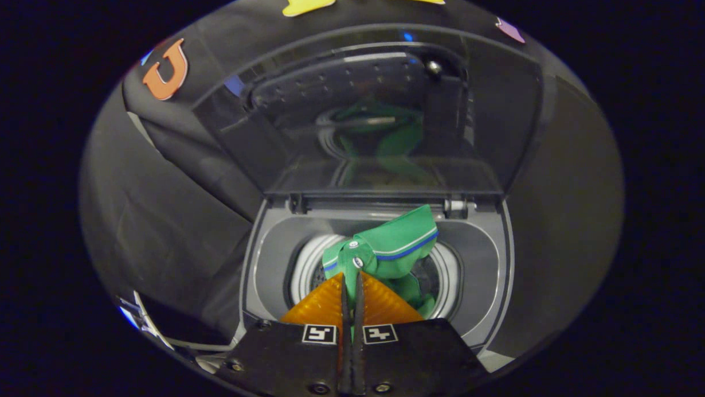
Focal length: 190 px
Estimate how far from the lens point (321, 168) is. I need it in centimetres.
20.6

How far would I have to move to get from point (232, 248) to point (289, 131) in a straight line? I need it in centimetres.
89.5

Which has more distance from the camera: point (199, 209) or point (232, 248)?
point (232, 248)

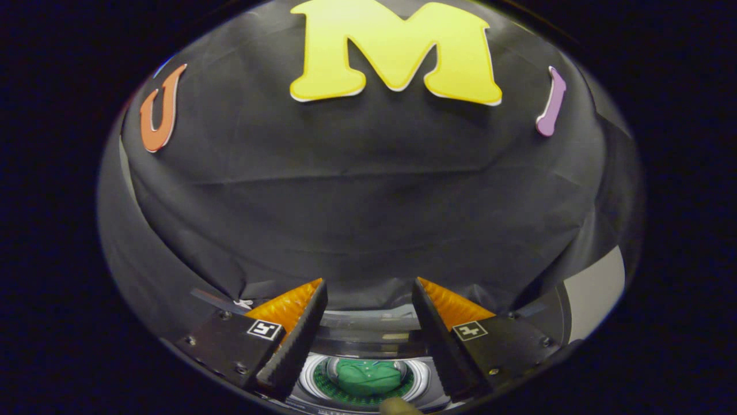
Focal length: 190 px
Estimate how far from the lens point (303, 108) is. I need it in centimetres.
22.8

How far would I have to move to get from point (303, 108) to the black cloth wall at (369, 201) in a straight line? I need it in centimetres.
24.0

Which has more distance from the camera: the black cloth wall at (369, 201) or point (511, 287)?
point (511, 287)

